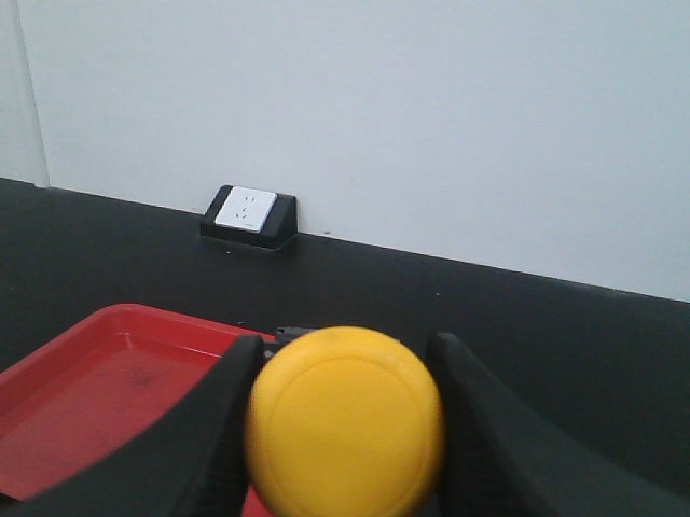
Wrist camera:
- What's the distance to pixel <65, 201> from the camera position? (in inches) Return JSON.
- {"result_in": 41.9}
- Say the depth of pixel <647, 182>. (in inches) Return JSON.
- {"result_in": 29.8}
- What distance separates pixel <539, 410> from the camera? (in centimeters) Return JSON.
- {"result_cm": 56.3}
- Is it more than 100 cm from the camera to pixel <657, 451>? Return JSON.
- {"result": false}
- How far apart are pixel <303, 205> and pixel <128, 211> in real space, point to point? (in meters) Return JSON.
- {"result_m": 0.349}
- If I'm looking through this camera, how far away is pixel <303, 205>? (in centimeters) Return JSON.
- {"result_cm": 95.1}
